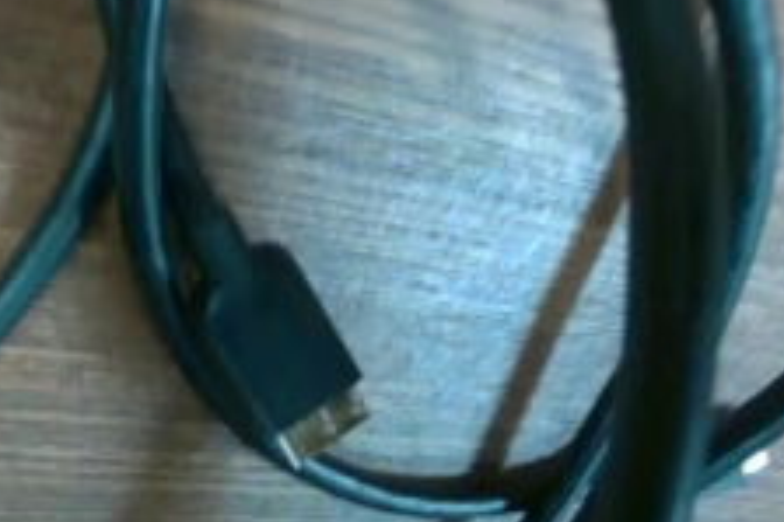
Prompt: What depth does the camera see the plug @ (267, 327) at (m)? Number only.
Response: 0.150

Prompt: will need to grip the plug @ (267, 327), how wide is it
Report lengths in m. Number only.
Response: 0.016

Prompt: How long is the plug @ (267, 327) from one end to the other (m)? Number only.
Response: 0.028

